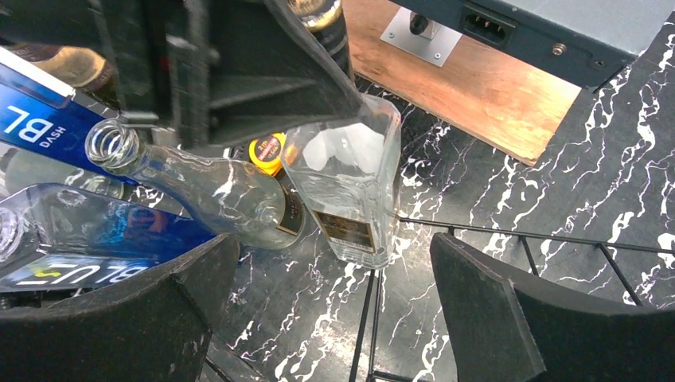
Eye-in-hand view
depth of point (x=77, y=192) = 25.8 cm.
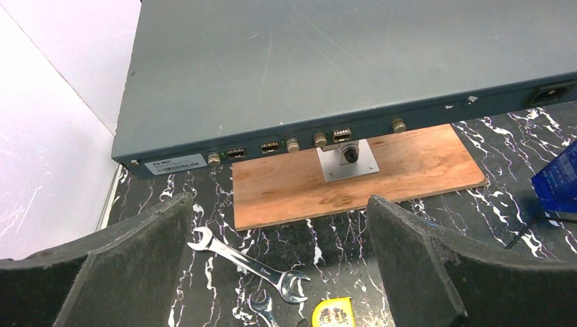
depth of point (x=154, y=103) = 26.1 cm.
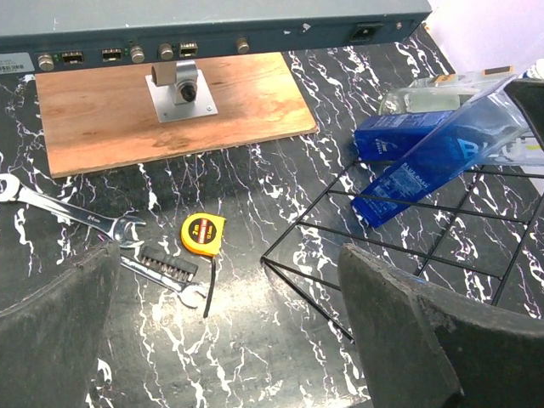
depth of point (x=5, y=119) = 51.2 cm.
